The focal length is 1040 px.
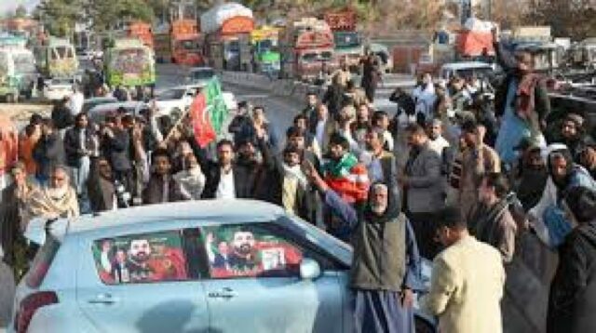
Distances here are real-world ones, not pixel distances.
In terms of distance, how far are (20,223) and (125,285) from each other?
3106 millimetres

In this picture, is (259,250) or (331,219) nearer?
(259,250)

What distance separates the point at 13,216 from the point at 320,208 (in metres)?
2.86

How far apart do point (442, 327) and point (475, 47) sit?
47.4m

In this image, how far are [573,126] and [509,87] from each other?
132cm

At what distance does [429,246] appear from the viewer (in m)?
10.1

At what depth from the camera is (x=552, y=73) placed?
22.7m

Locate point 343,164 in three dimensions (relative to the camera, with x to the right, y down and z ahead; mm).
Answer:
(399, -21, 9211)

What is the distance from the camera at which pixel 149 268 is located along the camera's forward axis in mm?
6953

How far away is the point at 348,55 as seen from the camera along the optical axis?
5109 centimetres

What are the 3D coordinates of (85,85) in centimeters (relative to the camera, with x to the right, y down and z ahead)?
(-930, -356, 4556)

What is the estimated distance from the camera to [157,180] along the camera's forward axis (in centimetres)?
1008

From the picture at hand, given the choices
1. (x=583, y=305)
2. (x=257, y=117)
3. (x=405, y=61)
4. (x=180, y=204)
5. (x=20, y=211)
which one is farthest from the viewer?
(x=405, y=61)

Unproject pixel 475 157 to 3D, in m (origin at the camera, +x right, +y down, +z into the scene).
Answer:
(1.58, -0.08, 9.30)

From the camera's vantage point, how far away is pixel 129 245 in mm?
6922

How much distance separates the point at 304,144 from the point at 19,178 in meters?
3.01

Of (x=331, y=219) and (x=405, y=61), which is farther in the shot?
(x=405, y=61)

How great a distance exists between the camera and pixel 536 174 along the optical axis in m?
8.93

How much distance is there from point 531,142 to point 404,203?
155cm

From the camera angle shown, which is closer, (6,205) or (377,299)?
(377,299)

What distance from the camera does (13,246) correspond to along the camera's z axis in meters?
9.62

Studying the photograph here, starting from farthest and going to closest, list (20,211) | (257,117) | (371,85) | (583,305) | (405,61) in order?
1. (405,61)
2. (371,85)
3. (257,117)
4. (20,211)
5. (583,305)

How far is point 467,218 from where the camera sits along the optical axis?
7.92 metres
